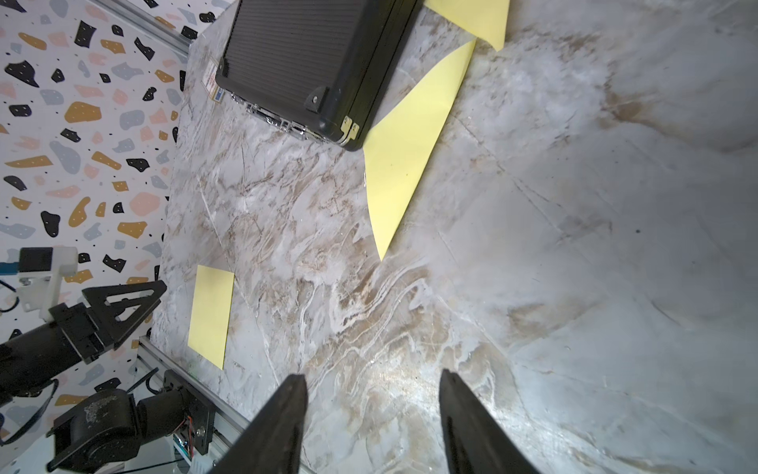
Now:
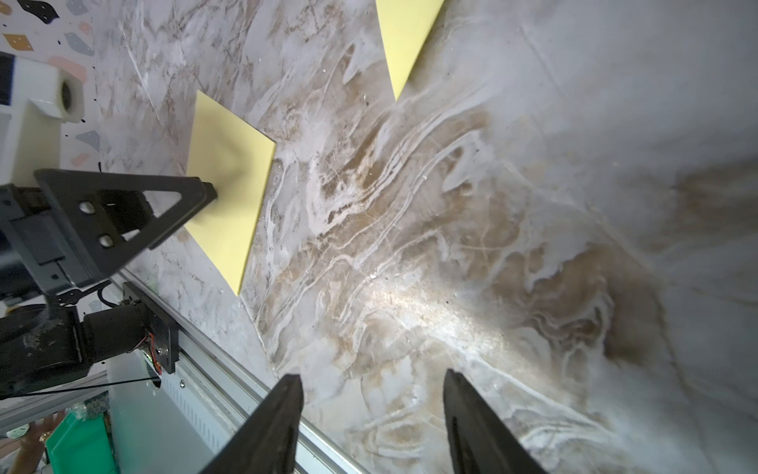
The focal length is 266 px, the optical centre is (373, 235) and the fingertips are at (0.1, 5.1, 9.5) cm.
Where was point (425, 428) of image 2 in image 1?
[409, 471]
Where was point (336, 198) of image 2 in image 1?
[348, 309]
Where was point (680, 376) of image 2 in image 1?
[527, 415]
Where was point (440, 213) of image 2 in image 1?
[408, 322]
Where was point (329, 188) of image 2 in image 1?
[344, 302]
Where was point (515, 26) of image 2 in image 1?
[435, 231]
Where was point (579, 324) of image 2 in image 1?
[482, 388]
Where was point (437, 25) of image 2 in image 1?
[401, 223]
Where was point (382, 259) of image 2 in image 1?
[377, 350]
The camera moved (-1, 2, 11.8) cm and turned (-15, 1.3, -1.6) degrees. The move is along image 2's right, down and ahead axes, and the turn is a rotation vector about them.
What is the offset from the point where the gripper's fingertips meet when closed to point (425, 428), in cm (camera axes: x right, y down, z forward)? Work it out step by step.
In image 1: (409, 471)
Lens distortion: small, but non-square pixels can throw off triangulation
Depth ≈ 15.5 cm
Right of the camera ≈ 3.0 cm
Down from the camera ≈ 10.5 cm
Offset = (right, down, depth) - fingertips = (3.0, 10.5, 15.5) - (0.1, 5.1, 9.5) = (2.9, 5.4, 6.0) cm
Between the fingers? no
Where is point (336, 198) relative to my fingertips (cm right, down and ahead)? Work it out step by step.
In image 1: (348, 309)
Lens distortion: small, but non-square pixels can throw off triangulation
Depth ≈ 18.1 cm
Right of the camera = (x - centre x) · depth / focal length = (336 - 373) · 18.1 / 266 = -2.5 cm
Down from the camera = (y - centre y) · depth / focal length = (198 - 235) · 18.1 / 266 = -2.5 cm
Offset = (right, down, depth) - fingertips = (-2.5, -2.5, 18.1) - (0.1, 5.1, 9.5) = (-2.6, -7.6, 8.6) cm
Between the fingers? no
